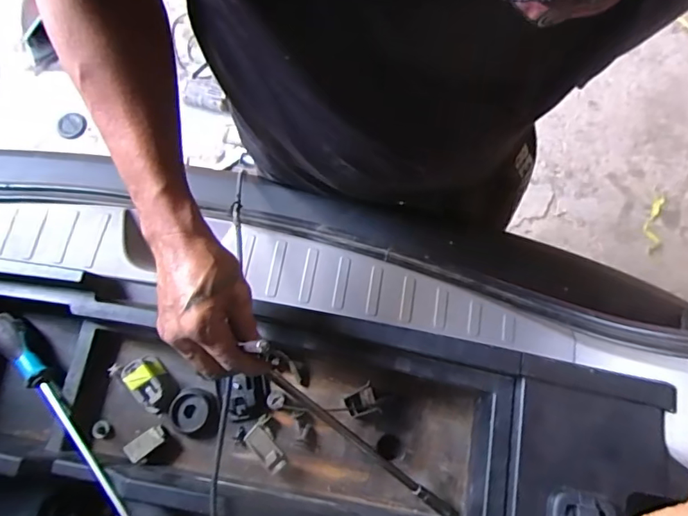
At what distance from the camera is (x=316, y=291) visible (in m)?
0.58

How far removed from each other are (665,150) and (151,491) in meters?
1.55

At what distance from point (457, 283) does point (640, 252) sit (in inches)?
38.30

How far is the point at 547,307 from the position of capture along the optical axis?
0.58 meters

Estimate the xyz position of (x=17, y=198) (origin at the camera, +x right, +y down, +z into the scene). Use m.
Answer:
(-0.428, -0.078, 0.636)

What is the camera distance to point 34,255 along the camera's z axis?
60.0cm

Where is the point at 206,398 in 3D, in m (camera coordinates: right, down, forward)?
(-0.156, 0.161, 0.554)

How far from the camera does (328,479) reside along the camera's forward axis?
54.5cm

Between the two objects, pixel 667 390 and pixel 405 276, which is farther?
pixel 405 276

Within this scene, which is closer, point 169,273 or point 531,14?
point 531,14

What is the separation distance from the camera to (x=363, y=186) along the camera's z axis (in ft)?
1.44

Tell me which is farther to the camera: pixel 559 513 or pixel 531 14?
pixel 559 513

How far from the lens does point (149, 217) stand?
1.345ft

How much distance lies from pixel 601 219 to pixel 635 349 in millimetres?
954

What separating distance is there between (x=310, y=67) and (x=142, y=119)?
0.18m

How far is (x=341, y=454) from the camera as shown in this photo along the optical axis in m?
0.55

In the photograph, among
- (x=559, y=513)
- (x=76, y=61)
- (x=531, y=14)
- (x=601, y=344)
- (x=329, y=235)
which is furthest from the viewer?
(x=329, y=235)

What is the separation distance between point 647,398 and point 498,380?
0.454 feet

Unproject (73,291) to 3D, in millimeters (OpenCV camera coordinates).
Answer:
(-296, 37, 531)

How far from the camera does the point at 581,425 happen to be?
18.63 inches

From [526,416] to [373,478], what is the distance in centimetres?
18.4

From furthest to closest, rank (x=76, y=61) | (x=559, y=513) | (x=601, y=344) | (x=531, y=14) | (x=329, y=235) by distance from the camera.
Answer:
(x=329, y=235) → (x=601, y=344) → (x=559, y=513) → (x=76, y=61) → (x=531, y=14)

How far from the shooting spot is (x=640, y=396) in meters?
0.47
